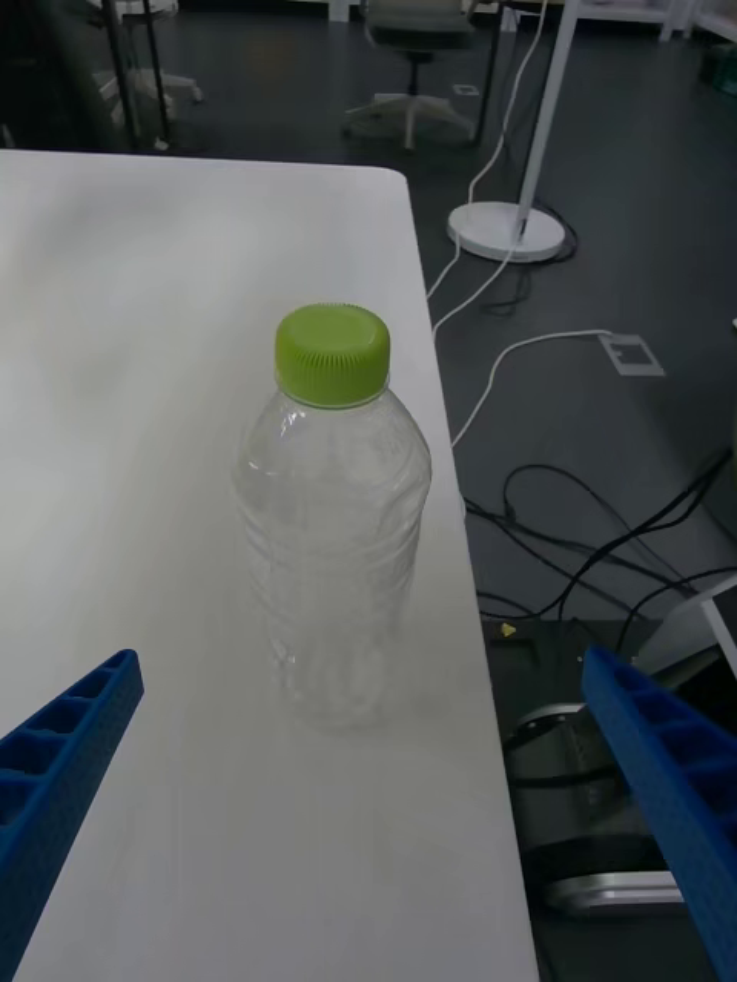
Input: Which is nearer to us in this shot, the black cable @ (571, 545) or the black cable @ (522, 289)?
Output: the black cable @ (571, 545)
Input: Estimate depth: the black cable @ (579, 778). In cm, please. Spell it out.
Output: sixty centimetres
